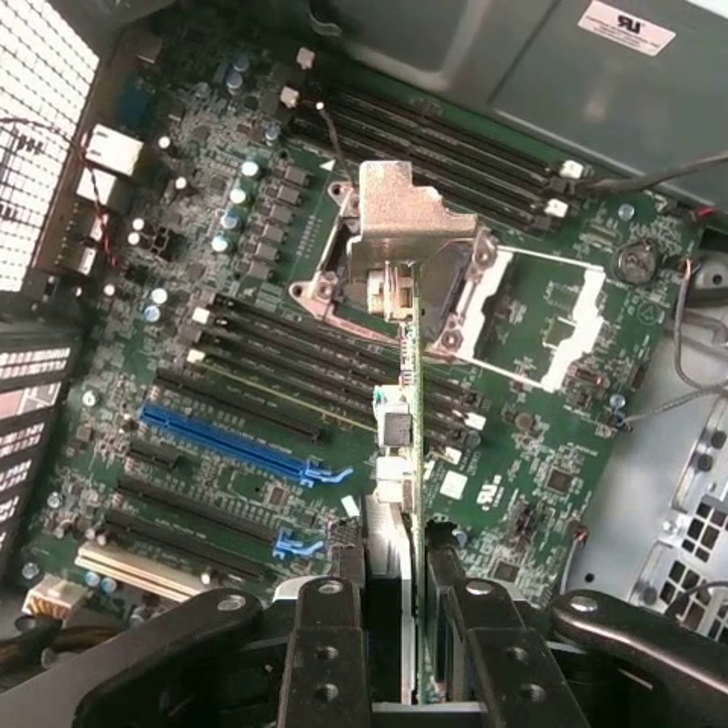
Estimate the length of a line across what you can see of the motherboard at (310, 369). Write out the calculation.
True span ≈ 28.9 cm
Opposite edges: (89, 283), (596, 481)
Span in pixels = √((596 − 89)² + (481 − 283)²) = 544 px
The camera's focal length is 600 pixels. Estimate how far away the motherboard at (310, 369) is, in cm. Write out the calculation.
Distance from the camera = focal length × true span ÷ span in pixels = 600 × 28.9 ÷ 544 = 31.9 cm
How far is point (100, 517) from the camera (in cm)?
31.9
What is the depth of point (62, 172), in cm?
27.1
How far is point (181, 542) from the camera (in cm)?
31.9
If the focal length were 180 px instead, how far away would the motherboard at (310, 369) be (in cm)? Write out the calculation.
Distance from the camera = focal length × true span ÷ span in pixels = 180 × 28.9 ÷ 544 = 9.6 cm
